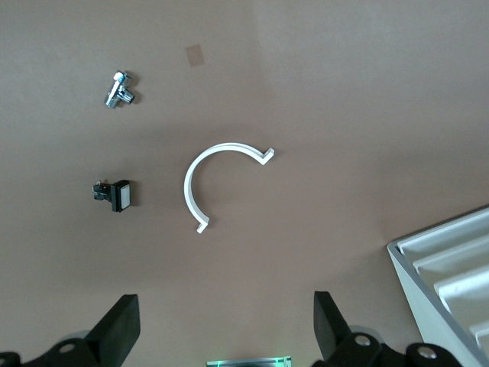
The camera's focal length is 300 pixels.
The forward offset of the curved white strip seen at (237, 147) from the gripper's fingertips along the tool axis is 0.330 meters.
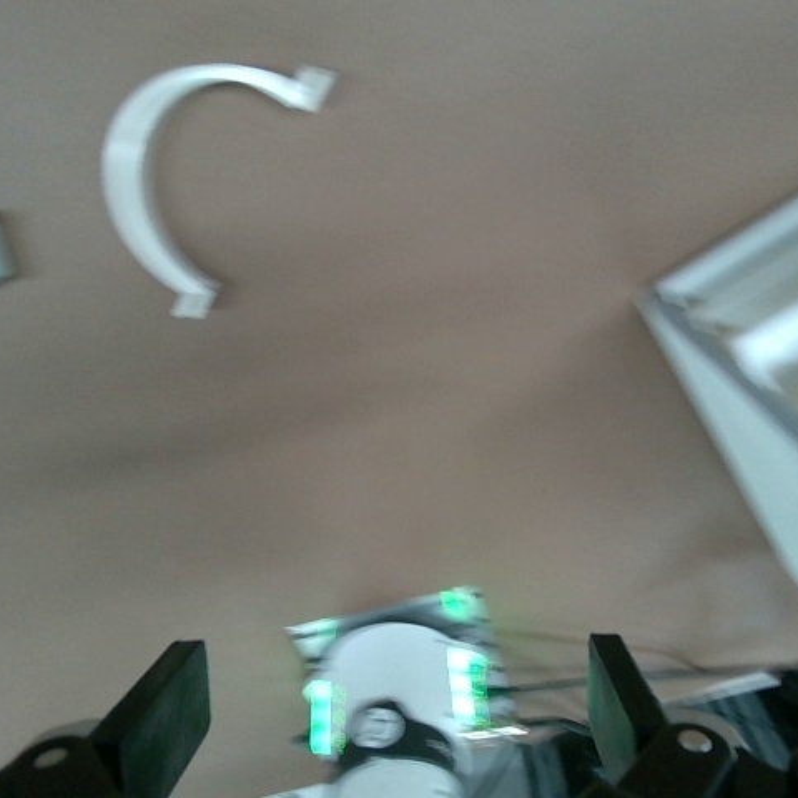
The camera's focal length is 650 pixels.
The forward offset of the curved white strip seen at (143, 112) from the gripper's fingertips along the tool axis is 0.278 meters.
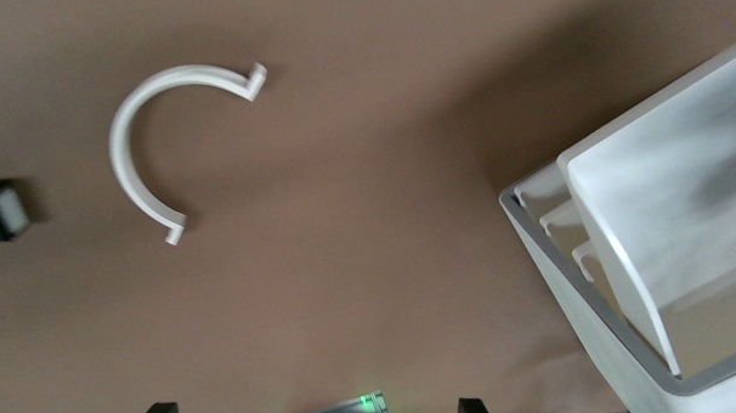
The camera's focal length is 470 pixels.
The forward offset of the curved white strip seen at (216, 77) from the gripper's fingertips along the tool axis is 0.254 meters.
